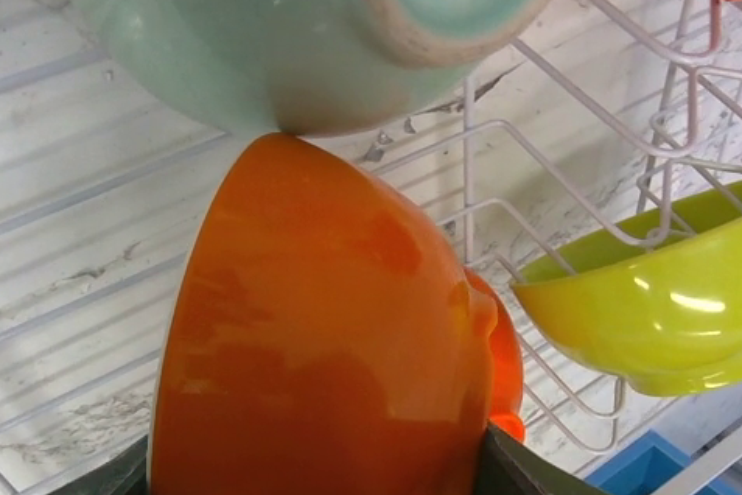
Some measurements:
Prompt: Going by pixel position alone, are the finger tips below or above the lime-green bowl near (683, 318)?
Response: below

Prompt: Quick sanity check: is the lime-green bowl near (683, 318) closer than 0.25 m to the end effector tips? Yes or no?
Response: yes

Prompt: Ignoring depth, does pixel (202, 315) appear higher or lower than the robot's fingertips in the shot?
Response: higher

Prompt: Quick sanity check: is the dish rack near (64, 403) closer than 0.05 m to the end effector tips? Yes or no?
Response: no

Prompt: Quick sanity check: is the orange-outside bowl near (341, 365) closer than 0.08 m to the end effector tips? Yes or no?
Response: yes

